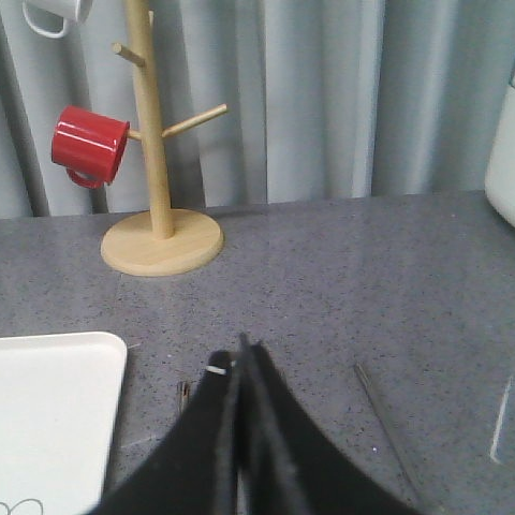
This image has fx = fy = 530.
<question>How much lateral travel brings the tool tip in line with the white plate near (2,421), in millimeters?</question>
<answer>Roughly 185 mm left.</answer>
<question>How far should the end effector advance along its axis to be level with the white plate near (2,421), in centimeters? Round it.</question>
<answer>24 cm ahead.</answer>
